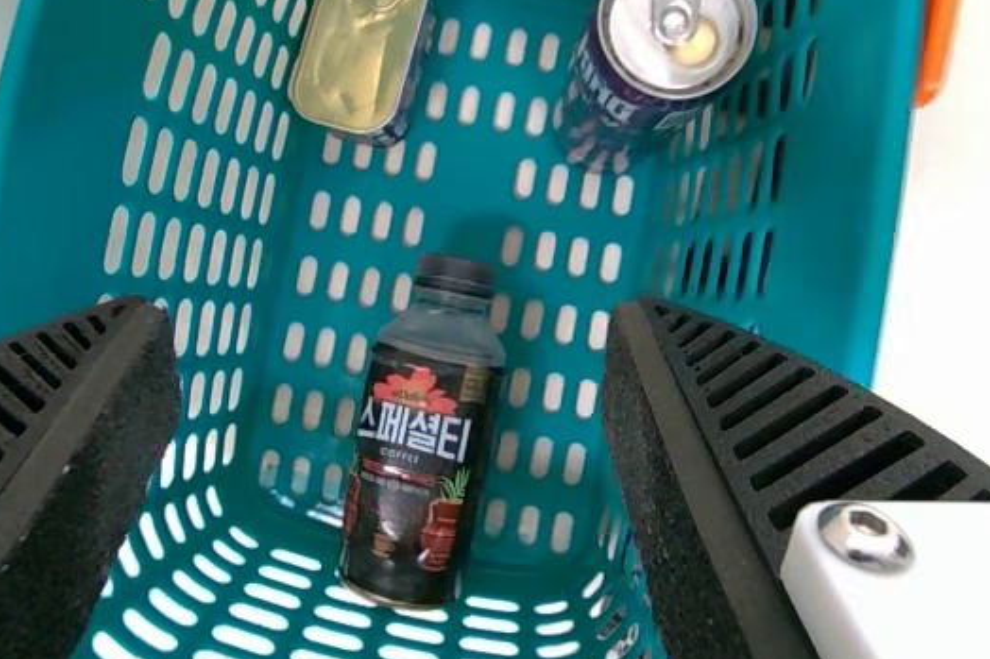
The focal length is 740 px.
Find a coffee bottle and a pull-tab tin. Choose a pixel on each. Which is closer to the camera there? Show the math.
Coffee bottle: at (426, 454), depth: about 33.2 cm
Pull-tab tin: at (367, 36), depth: about 36.6 cm
Comparison: 33.2 < 36.6
Closer: coffee bottle
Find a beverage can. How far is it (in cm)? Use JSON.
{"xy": [671, 34], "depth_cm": 25.4}
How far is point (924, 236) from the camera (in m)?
0.26
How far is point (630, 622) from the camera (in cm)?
30.5
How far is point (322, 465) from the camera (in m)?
0.41
